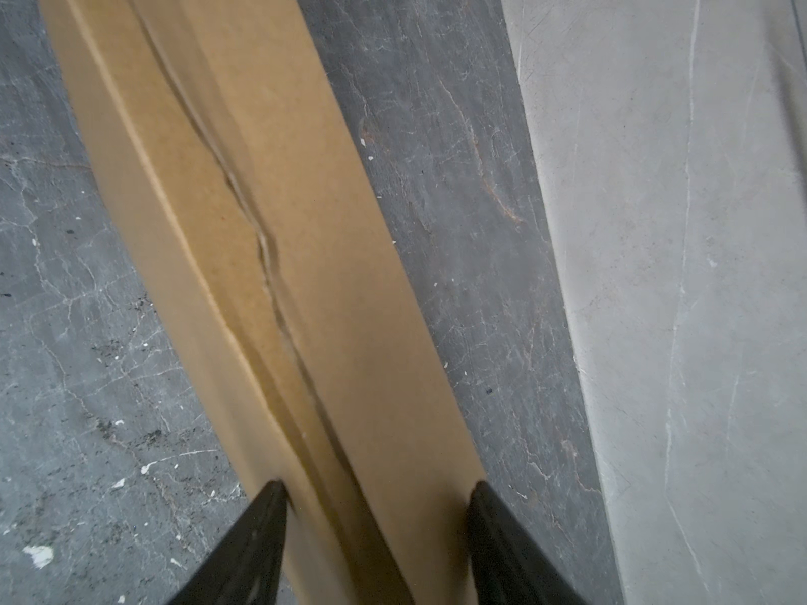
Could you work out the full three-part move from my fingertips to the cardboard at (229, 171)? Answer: 3.2 cm left / 7.8 cm up / 1.8 cm forward
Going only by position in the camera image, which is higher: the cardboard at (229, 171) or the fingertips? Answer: the cardboard at (229, 171)
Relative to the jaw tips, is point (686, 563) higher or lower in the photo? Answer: lower
